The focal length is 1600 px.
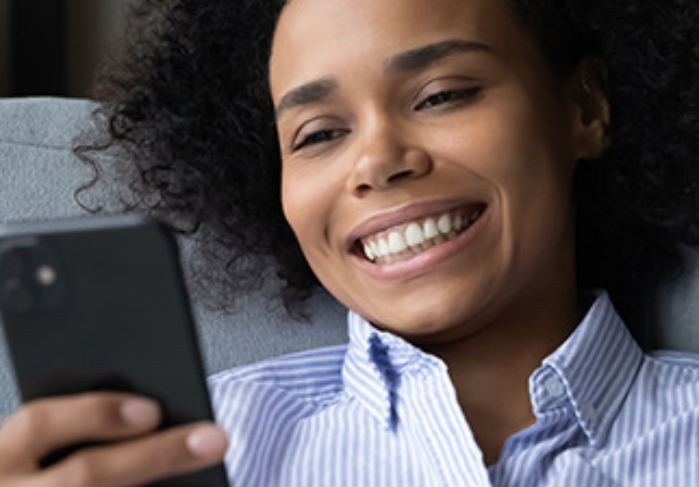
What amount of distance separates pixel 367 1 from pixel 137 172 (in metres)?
0.27

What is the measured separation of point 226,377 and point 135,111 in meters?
0.32

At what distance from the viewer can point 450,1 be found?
3.86 feet

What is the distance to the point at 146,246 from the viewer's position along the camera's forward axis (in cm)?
76

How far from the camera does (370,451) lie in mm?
1090

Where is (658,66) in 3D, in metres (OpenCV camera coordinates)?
(0.26, -0.15, 1.31)

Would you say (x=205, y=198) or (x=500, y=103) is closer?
(x=500, y=103)

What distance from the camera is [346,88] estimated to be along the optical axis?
114cm

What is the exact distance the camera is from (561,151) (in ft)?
3.99

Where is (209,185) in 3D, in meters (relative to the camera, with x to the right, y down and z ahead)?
(-0.12, -0.05, 1.38)

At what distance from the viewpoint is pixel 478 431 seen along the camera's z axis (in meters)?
1.16

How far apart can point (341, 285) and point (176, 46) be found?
1.20 ft

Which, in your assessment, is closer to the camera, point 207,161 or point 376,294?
point 376,294

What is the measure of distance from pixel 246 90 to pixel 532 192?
14.0 inches

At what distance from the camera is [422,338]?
1.18 m

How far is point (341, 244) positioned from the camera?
3.76 ft

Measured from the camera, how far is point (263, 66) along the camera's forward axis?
138cm

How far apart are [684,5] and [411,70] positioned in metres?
0.33

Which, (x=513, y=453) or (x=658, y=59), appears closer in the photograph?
(x=513, y=453)

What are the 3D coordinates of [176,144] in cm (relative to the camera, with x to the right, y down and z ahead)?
(-15, -8, 139)

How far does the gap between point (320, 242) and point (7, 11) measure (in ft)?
5.91
